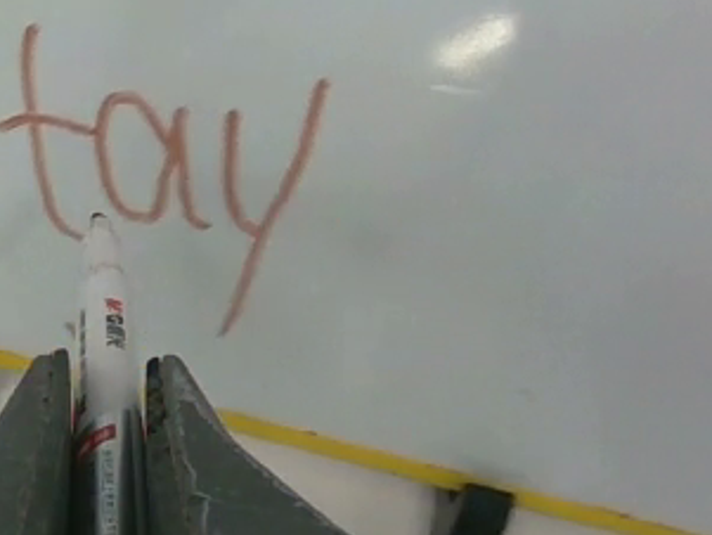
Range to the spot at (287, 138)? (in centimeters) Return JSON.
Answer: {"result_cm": 23.2}
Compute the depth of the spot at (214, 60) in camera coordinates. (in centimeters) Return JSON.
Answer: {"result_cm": 22.2}
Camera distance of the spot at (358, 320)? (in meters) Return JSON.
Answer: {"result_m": 0.257}
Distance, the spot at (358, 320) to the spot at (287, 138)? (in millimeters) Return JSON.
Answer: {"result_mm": 51}
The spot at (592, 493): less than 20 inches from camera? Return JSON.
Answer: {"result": true}
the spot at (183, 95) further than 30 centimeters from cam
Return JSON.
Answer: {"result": false}
